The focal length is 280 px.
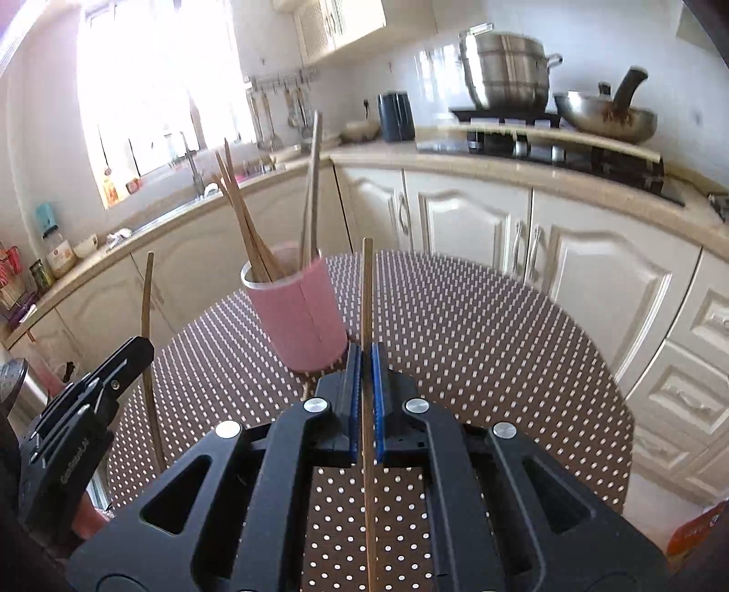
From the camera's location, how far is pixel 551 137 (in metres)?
0.505

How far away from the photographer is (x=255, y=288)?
0.223 m

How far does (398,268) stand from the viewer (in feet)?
1.374

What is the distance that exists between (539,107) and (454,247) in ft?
1.711

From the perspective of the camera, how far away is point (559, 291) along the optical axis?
55.2cm

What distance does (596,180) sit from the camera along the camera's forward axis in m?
0.404

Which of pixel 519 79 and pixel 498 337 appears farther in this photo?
pixel 519 79

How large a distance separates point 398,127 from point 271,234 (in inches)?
27.03

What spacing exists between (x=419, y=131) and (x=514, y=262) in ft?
3.243

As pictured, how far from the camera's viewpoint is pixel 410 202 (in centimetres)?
85.3

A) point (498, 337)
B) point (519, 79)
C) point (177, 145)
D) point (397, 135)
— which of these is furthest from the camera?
point (177, 145)

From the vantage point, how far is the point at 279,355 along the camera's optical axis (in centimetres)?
28.1

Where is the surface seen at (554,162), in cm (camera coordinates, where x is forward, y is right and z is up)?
(50.1, 43.3, 27.2)

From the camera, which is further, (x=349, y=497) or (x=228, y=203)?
(x=228, y=203)

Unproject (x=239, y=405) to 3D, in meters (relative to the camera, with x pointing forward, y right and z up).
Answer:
(0.251, -0.132, -0.131)

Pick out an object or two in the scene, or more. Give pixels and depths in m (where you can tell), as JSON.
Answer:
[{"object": "single upright chopstick", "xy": [366, 290]}, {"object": "pink cup", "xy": [301, 319], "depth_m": 0.245}]

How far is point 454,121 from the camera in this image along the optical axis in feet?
2.421

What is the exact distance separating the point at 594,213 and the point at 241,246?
1081mm
